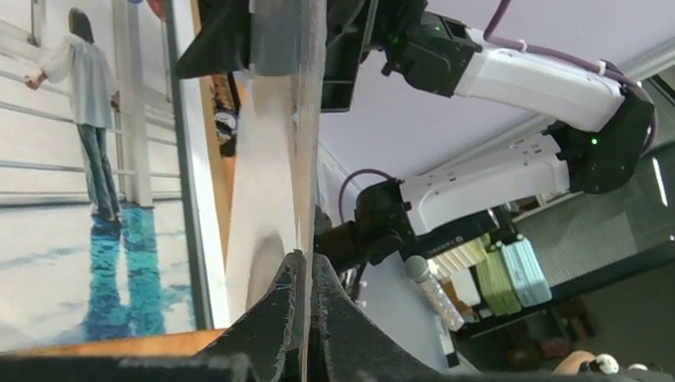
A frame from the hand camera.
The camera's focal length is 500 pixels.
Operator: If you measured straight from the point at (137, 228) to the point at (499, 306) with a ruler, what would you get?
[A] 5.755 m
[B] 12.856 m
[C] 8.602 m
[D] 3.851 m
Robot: [D] 3.851 m
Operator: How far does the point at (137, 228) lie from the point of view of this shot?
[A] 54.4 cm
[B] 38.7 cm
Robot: [B] 38.7 cm
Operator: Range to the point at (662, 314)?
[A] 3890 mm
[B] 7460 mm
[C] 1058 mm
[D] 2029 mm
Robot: [A] 3890 mm
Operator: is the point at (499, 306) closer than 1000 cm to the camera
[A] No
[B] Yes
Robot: [B] Yes
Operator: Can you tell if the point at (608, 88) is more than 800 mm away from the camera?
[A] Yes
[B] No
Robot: [B] No
